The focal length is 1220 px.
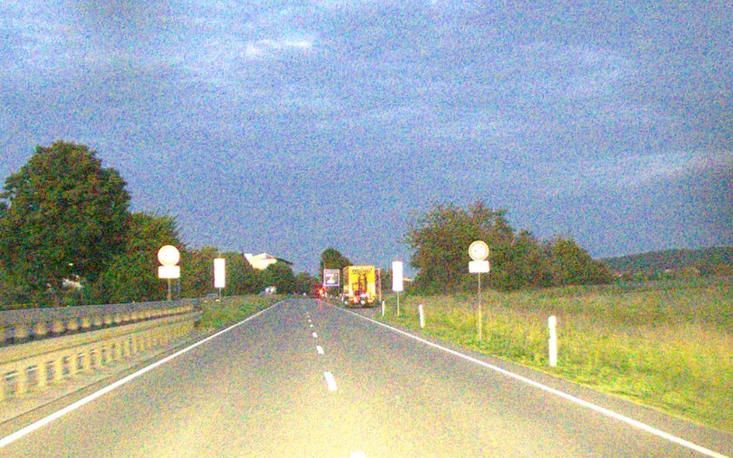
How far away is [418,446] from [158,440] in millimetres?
2700

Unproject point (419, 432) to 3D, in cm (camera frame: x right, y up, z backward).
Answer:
(58, -215, -1333)

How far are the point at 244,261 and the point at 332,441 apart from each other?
64.8 meters

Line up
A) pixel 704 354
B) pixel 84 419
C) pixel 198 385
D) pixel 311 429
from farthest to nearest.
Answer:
pixel 704 354
pixel 198 385
pixel 84 419
pixel 311 429

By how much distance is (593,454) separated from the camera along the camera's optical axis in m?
11.6

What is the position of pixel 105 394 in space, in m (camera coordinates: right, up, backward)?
(-3.83, -2.32, -17.79)

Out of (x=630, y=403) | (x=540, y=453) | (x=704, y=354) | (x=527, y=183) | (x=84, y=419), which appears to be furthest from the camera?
(x=527, y=183)

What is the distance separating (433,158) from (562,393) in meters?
20.4

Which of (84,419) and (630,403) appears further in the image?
(630,403)

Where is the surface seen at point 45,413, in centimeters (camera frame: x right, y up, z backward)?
(-400, -219, -1508)

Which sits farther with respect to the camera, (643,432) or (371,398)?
(371,398)

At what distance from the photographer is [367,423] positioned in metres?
14.3

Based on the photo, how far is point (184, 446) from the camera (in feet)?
39.3

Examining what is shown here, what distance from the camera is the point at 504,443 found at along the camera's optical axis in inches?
489

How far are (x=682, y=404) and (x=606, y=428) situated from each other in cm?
363

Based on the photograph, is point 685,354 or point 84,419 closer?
point 84,419

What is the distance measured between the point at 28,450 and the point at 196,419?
10.5 ft

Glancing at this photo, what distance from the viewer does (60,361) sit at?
66.9ft

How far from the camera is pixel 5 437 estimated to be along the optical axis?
12.6m

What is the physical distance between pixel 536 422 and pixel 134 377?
9.34 m

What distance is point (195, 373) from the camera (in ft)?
74.3

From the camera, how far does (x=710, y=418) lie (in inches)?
590

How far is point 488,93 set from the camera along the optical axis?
38.0 meters
